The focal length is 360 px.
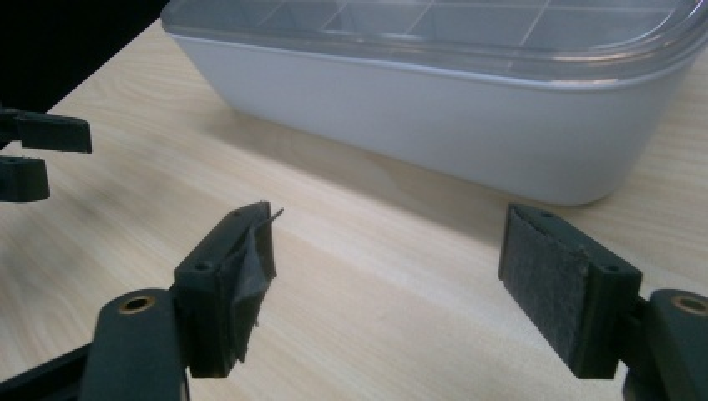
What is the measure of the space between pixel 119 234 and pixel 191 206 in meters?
0.062

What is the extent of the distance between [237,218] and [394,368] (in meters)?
0.113

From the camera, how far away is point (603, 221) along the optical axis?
0.170 m

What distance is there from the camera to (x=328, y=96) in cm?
20.4

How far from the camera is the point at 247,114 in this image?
11.95 inches

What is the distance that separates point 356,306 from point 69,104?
1.502ft

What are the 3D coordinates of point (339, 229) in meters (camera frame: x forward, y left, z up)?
(0.213, 0.008, -0.017)

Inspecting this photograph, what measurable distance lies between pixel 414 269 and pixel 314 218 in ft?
0.234

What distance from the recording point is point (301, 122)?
255mm

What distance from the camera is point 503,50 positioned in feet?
0.413

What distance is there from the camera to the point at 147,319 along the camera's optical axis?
0.199 feet

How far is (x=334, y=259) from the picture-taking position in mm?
203

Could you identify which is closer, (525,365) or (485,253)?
(525,365)

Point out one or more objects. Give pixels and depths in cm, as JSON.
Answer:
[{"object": "box", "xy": [434, 117], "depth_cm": 16.6}]

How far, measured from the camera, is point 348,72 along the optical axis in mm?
173

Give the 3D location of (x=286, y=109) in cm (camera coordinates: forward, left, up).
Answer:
(25.0, 4.6, 6.2)

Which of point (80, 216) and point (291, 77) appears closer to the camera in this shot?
point (291, 77)

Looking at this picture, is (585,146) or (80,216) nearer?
(585,146)
